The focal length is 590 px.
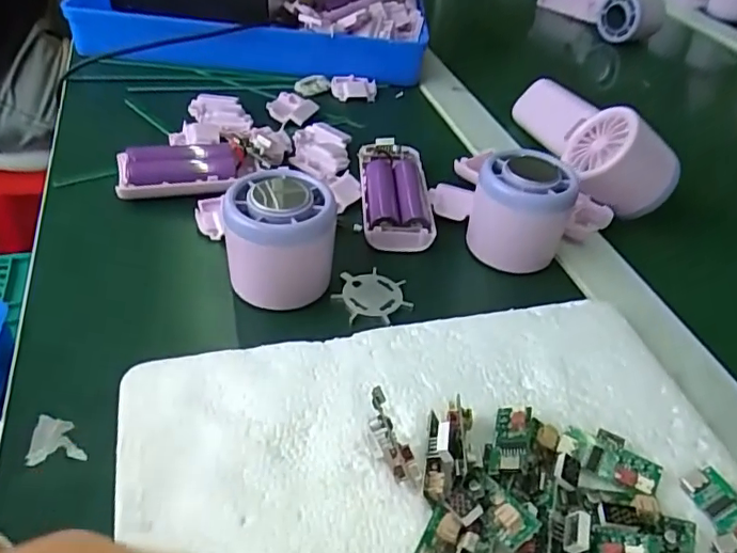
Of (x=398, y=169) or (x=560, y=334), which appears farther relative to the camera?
(x=398, y=169)

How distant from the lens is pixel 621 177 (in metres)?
0.372

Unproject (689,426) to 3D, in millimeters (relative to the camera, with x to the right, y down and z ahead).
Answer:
(142, 67, 264)

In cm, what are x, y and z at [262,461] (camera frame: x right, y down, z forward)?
(-4.2, 7.3, 23.4)

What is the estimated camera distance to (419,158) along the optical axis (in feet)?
1.394

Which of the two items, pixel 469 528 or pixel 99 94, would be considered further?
pixel 99 94

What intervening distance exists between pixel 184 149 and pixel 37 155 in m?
0.601

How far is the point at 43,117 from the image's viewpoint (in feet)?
2.522

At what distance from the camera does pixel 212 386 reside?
10.23 inches

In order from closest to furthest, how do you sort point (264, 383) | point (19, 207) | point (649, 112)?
point (264, 383) → point (649, 112) → point (19, 207)

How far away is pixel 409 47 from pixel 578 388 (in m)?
0.351

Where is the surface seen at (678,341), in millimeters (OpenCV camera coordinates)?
(166, 35, 319)

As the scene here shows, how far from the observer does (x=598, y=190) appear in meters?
0.385

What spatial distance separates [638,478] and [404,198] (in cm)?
21.4

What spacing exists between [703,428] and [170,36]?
473mm

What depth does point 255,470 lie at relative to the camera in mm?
231

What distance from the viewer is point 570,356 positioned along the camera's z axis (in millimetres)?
290

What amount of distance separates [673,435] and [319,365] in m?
0.158

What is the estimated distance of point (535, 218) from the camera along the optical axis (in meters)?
0.330

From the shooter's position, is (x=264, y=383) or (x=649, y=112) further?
(x=649, y=112)

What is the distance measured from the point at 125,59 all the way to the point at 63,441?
1.206 ft

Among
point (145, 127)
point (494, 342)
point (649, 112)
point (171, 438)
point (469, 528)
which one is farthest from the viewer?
point (649, 112)

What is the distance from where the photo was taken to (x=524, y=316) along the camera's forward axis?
0.308 meters
